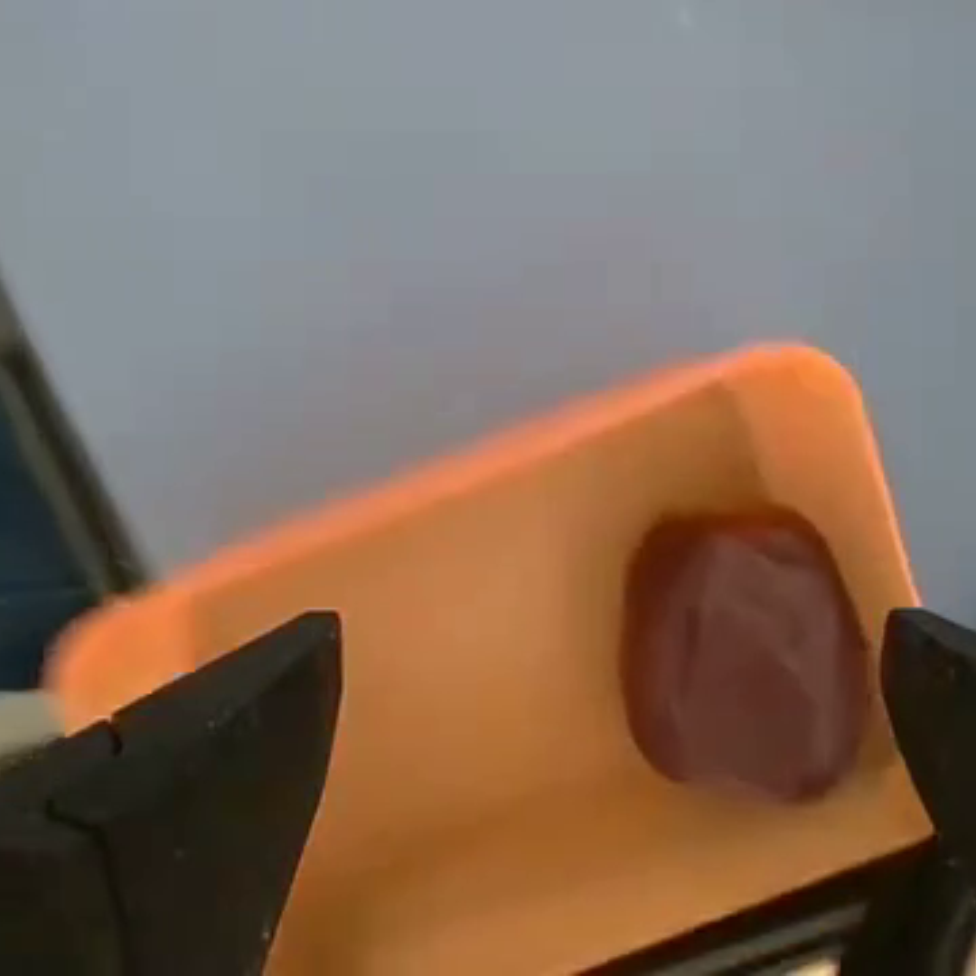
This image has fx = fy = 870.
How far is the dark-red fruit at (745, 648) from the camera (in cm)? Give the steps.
Physical size ≈ 7.8 cm
Opposite edges: (745, 513), (745, 795)
Size in pixels = 795 − 513 = 282 px
Depth = focal length × physical size ÷ size in pixels = 870 × 7.8 ÷ 282 = 24.1 cm
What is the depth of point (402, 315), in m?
0.261
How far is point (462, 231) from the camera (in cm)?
25.5
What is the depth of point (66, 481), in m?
0.273
